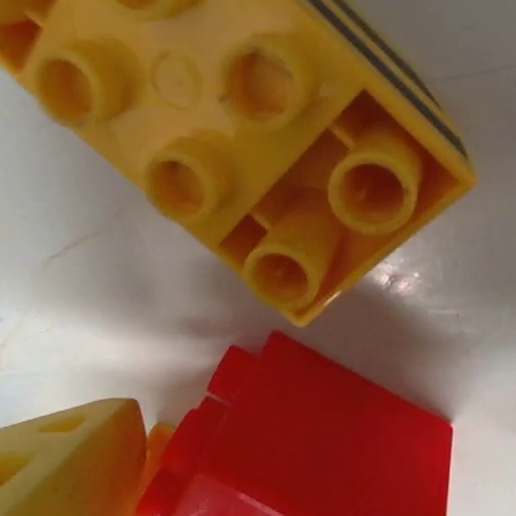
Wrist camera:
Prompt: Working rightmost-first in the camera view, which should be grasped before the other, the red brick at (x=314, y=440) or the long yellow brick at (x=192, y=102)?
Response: The red brick.

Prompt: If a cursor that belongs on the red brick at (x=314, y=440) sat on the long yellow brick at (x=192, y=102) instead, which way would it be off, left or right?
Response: Left.

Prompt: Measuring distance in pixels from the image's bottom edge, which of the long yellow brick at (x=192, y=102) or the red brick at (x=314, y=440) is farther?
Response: The long yellow brick.

